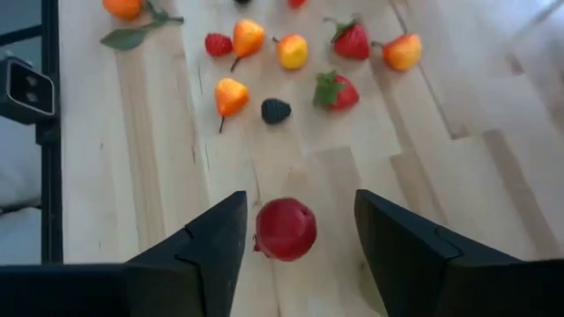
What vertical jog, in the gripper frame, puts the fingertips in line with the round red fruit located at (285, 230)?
Down 6.4 cm.
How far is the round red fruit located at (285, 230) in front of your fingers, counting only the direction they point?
Approximately 7.6 cm.
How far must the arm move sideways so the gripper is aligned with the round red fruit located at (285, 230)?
Left 0.7 cm.
